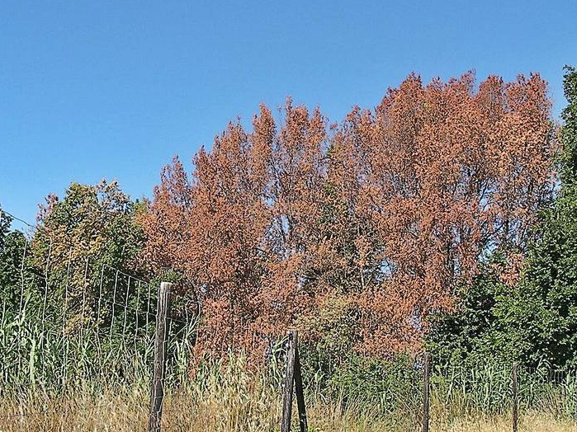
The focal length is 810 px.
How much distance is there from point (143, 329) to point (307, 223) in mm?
19818

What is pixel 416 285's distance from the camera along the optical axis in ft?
78.7

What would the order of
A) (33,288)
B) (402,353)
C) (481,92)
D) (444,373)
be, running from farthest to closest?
(481,92), (402,353), (444,373), (33,288)

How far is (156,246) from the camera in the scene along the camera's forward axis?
2849 cm

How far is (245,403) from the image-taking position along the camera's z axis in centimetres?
807

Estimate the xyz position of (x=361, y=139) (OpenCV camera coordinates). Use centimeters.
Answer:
(253, -263, 2797)

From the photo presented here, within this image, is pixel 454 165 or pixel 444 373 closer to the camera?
pixel 444 373

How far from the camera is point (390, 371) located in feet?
51.1

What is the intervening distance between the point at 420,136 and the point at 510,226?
4136 millimetres

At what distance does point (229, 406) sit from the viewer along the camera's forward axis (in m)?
7.93

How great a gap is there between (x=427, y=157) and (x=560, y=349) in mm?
6841

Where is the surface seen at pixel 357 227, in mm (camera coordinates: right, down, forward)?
(2325, 373, 27153)

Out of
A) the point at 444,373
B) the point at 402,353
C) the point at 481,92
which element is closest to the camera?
the point at 444,373

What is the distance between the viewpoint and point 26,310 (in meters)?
5.97

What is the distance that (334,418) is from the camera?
32.1ft

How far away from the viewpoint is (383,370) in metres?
15.8

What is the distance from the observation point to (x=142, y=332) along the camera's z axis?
25.5 ft

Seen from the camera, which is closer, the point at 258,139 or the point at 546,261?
the point at 546,261

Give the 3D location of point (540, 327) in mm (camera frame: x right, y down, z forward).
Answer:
(7021, 3119, 22229)

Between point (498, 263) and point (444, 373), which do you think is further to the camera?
point (498, 263)

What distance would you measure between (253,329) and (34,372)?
20427mm

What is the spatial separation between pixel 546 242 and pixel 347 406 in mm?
14616

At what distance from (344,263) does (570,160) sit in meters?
8.12
